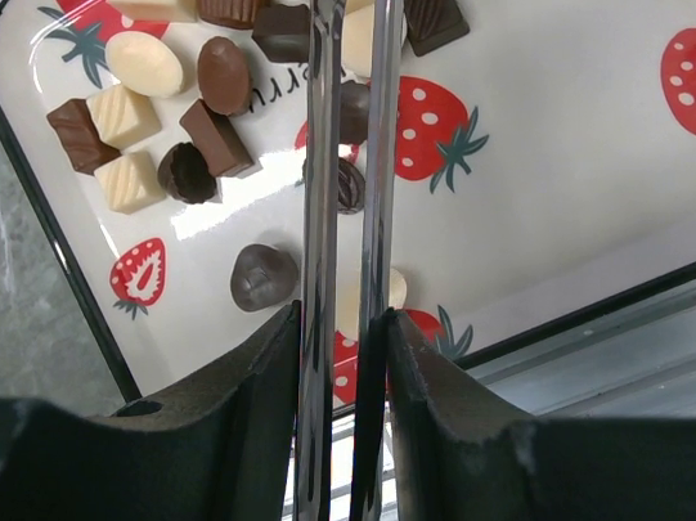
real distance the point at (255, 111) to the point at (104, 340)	0.144 metres
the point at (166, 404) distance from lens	0.078 metres
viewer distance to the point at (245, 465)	0.087 metres
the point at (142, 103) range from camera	0.253 metres
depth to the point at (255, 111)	0.254 metres
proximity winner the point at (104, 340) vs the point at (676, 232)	the point at (676, 232)
